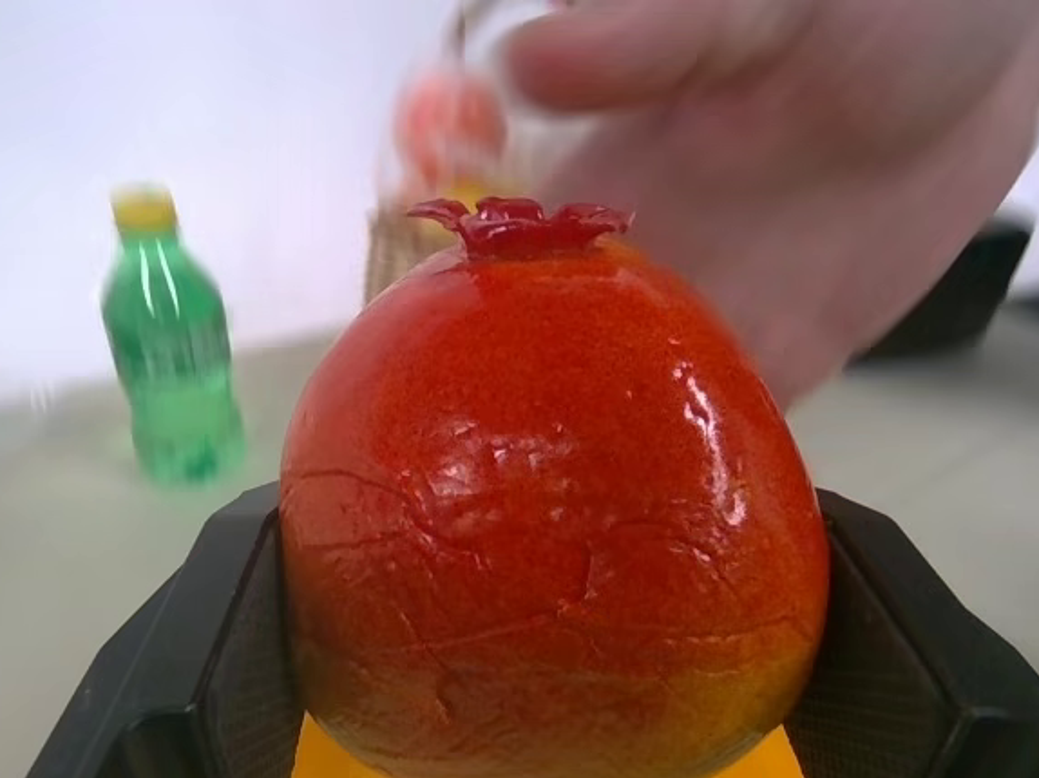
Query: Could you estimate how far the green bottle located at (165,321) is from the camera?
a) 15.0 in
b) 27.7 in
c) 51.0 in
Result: a)
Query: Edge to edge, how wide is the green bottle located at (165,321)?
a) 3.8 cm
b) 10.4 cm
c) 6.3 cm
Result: c)
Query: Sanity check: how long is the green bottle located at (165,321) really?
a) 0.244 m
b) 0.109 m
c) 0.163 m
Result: c)
